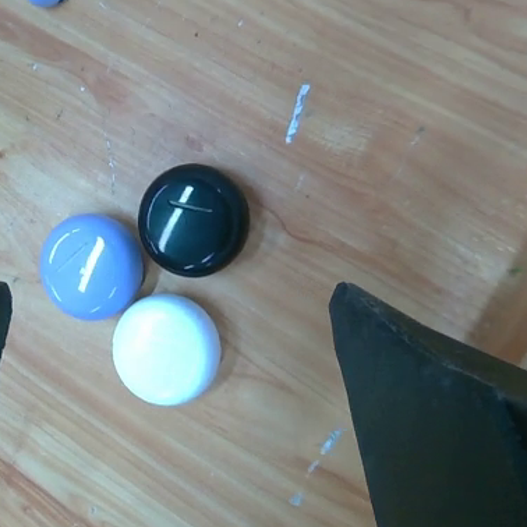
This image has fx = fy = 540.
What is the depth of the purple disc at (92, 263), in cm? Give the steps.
Actual size ~ 4.8 cm
Opposite edges: (92, 215), (92, 319)
Size in pixels = 319 - 215 = 104 px
Distance = focal length * actual size / size in pixels = 540 * 4.8 / 104 = 24.9 cm
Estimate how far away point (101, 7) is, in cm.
26.0
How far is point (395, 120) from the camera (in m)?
0.223
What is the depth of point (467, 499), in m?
0.078
